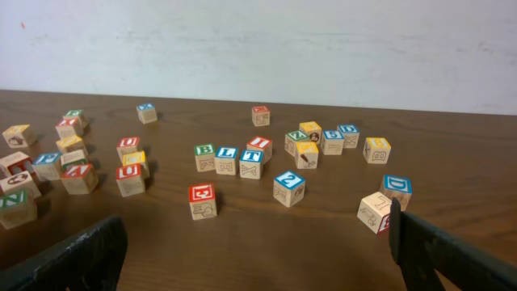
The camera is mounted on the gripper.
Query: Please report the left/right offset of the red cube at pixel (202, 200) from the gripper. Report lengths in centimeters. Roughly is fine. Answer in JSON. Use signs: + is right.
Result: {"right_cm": -6}
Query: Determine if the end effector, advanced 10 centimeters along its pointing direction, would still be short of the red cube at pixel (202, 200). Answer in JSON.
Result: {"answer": true}
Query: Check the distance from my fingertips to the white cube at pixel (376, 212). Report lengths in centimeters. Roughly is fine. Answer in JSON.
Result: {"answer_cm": 24}
